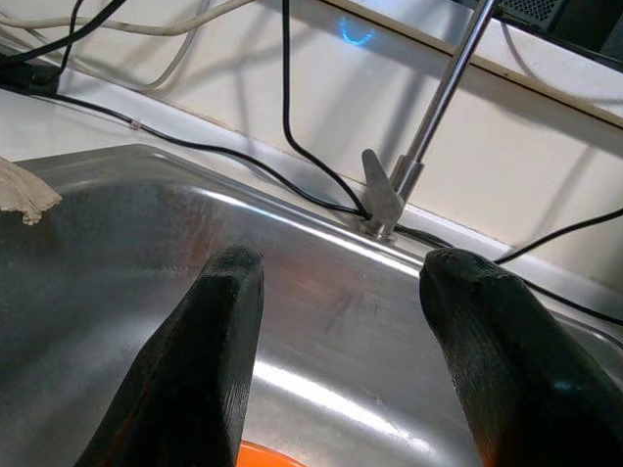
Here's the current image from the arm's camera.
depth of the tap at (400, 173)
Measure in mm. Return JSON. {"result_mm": 413}
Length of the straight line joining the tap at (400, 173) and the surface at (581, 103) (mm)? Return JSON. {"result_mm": 203}
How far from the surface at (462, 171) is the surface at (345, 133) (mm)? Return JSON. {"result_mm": 146}
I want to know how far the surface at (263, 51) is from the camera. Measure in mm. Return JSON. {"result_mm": 454}
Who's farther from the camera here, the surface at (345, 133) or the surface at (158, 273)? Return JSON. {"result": "surface at (345, 133)"}
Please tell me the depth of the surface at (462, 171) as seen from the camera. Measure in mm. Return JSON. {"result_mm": 469}
